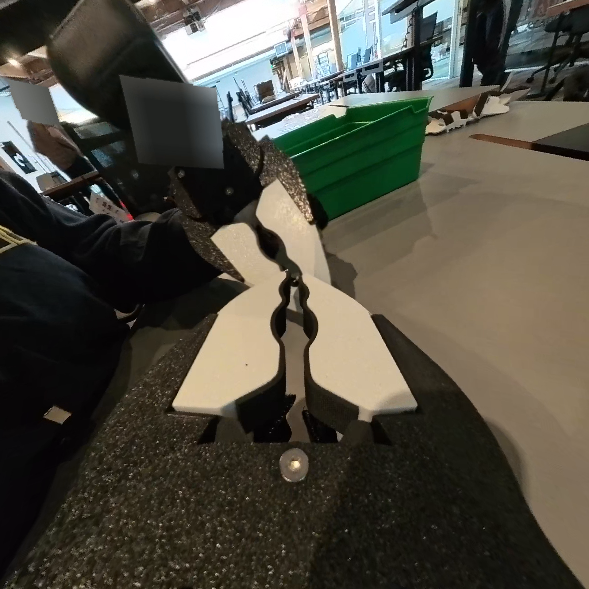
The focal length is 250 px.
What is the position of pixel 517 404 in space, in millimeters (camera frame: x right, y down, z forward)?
(123, 61, 136)

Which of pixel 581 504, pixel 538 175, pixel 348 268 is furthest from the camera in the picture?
pixel 538 175

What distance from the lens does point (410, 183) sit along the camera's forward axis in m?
0.385

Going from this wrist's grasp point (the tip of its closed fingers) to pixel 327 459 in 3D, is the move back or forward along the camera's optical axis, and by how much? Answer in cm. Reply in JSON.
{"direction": "back", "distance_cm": 9.4}

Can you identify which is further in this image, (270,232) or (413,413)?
(270,232)

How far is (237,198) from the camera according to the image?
0.173 meters

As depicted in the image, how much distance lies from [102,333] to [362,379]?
0.294 metres

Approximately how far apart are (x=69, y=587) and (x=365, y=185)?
0.401 m

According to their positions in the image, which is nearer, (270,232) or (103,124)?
(270,232)

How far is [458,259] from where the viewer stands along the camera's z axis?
233mm

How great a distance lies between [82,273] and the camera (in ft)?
0.912

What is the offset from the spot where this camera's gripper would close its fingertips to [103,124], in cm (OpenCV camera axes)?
(-83.7, -73.6, 94.2)

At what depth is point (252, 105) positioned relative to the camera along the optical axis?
408.5cm

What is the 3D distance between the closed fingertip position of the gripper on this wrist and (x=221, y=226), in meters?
0.071

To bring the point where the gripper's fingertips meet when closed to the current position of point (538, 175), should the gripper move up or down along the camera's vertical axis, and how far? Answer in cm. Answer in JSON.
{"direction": "up", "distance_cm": 13.4}

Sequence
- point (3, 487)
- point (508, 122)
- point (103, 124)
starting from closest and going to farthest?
point (3, 487) → point (508, 122) → point (103, 124)

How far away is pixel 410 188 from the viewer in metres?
0.374

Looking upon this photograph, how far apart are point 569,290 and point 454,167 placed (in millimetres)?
285

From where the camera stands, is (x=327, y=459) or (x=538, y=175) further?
(x=538, y=175)

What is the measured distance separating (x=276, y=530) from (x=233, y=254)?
0.151m

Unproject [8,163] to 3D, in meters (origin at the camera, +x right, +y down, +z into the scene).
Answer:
(-4.971, -2.271, 4.298)

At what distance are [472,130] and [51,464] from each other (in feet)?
2.461

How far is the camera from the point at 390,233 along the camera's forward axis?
300 millimetres

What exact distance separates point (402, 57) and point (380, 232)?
171.81 inches

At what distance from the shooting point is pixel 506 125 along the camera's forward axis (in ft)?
1.465

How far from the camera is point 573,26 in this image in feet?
4.231

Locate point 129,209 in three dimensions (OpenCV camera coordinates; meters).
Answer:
(-0.781, -0.401, 1.168)
